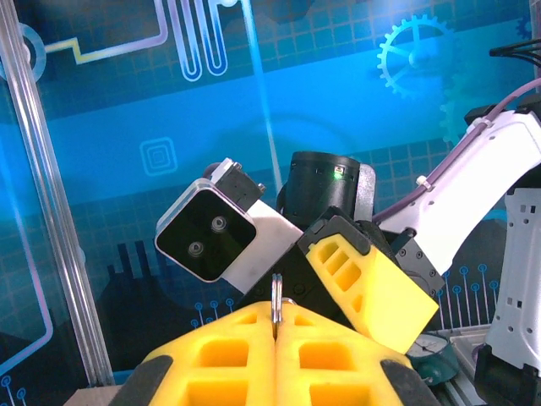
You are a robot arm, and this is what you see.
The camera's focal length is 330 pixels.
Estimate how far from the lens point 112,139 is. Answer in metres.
0.702 metres
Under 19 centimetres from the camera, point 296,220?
no
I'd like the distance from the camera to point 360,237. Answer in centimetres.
13.8 centimetres
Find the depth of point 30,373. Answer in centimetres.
62.4 centimetres
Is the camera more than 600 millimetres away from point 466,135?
no
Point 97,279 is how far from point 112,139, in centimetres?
32.5 centimetres
